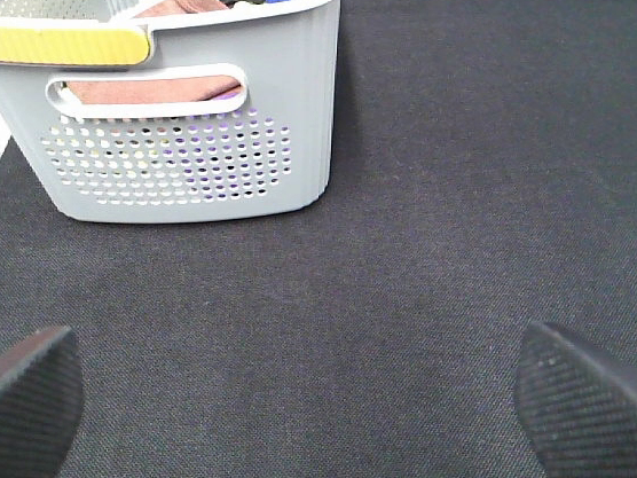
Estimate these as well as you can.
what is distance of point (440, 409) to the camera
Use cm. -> 35.4 cm
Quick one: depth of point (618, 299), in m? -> 0.400 m
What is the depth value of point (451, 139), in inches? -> 19.5 in
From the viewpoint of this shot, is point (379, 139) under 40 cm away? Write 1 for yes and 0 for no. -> 0
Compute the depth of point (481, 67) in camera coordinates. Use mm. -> 557 mm
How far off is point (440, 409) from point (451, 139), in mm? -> 241 mm
